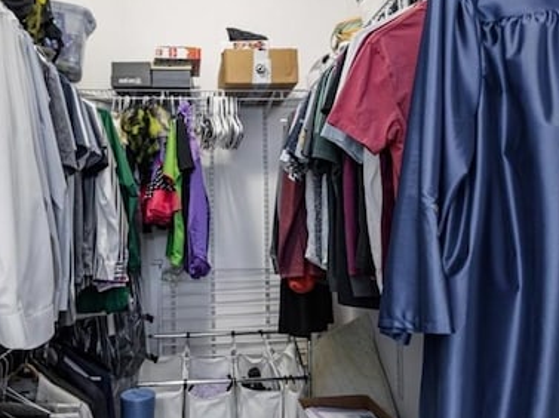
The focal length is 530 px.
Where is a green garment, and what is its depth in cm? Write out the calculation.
Position in the image: (125, 191)
Opposite edges: (110, 113), (140, 271)
Apparent size = √((140 - 110)² + (271 - 113)²) = 161 px
True size ≈ 63.7 cm
Distance = focal length · true size / apparent size = 530 · 63.7 / 161 = 209.7 cm
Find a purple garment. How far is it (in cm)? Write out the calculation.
Position in the image: (197, 212)
Opposite edges: (190, 111), (199, 277)
Apparent size = √((199 - 190)² + (277 - 111)²) = 166 px
True size ≈ 74.9 cm
Distance = focal length · true size / apparent size = 530 · 74.9 / 166 = 239.1 cm
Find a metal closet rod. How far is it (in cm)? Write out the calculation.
Position in the image: (221, 380)
Opposite edges: (138, 384), (307, 377)
Apparent size = √((307 - 138)² + (384 - 377)²) = 169 px
True size ≈ 76.7 cm
Distance = focal length · true size / apparent size = 530 · 76.7 / 169 = 240.5 cm
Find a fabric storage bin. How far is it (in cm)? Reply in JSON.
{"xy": [289, 411], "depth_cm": 237.6}
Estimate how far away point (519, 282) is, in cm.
106.5
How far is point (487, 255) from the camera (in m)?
1.095
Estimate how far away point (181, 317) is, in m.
2.744
